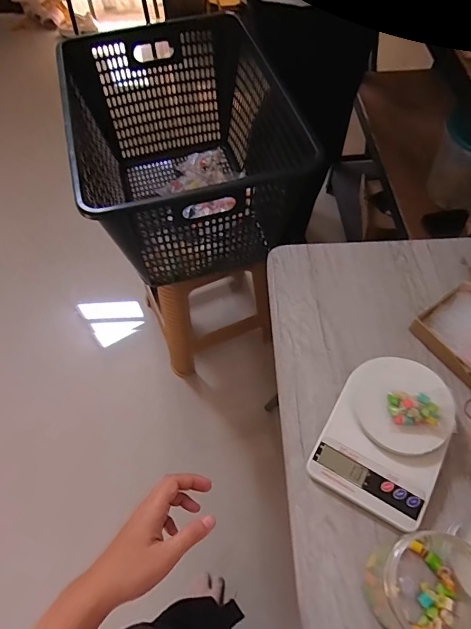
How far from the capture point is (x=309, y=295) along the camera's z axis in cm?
61.6

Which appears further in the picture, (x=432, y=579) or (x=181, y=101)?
(x=181, y=101)

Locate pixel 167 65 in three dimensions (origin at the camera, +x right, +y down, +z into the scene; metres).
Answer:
(-0.172, -0.627, 1.060)

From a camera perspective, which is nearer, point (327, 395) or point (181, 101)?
point (327, 395)

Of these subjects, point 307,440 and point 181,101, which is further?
point 181,101

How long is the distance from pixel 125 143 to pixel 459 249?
0.93m

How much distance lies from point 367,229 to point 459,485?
1149mm

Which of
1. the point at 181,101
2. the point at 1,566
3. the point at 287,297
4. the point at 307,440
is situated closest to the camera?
the point at 307,440

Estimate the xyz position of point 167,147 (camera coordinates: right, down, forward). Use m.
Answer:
(-0.196, -0.478, 1.207)

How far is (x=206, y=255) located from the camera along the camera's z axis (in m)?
0.90

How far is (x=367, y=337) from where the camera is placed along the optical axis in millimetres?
586

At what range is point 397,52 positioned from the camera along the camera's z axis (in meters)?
1.84

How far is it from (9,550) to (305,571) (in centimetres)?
148.0

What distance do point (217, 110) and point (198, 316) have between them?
815 millimetres

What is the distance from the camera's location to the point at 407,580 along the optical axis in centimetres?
43.0

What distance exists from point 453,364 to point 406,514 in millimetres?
193

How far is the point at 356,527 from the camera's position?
0.46 meters

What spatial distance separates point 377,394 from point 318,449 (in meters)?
0.10

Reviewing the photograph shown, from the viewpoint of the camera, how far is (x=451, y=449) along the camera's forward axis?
0.49 meters

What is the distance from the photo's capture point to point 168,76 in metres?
1.08

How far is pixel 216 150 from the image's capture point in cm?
121.9

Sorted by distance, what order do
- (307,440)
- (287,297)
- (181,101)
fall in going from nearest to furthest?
(307,440) → (287,297) → (181,101)

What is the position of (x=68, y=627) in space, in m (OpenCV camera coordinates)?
(-0.127, 0.238, 0.320)
